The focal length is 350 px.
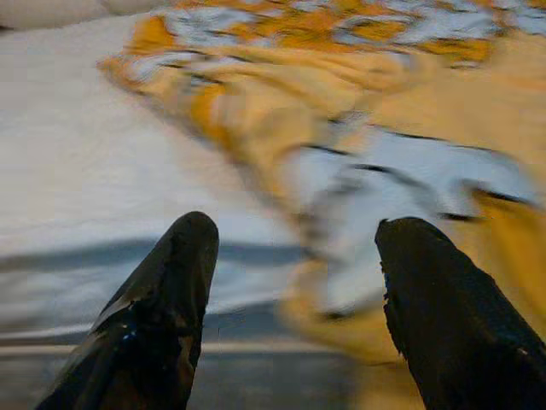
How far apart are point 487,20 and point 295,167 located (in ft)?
1.788

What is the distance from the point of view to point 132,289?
0.215 ft

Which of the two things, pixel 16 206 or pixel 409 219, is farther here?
pixel 16 206

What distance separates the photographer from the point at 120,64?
0.615 m

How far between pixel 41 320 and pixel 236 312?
0.207 meters

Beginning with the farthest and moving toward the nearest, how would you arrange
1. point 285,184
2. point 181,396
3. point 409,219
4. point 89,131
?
point 89,131, point 285,184, point 409,219, point 181,396

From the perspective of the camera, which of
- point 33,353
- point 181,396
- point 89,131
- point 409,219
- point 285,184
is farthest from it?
point 89,131

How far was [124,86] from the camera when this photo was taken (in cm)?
59.9

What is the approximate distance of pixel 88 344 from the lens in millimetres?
59

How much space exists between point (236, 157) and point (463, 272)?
287 mm

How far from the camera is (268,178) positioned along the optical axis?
0.307 m

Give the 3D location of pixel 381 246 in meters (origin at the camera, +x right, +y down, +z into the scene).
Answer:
(0.032, 0.013, 0.102)

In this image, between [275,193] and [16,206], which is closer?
[275,193]

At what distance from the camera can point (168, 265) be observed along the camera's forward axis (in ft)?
0.237

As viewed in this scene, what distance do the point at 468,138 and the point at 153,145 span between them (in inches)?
14.55

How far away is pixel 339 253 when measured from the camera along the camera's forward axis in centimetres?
22.4

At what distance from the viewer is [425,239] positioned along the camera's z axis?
0.271 ft

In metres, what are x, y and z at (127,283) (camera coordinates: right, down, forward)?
(-0.029, 0.016, 0.069)

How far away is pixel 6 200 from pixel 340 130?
403 millimetres

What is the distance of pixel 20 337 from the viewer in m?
0.361

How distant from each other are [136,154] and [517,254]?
0.413 metres

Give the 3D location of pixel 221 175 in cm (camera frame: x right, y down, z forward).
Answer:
(-5.7, -3.0, 38.1)

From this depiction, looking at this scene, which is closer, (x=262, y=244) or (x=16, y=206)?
(x=262, y=244)
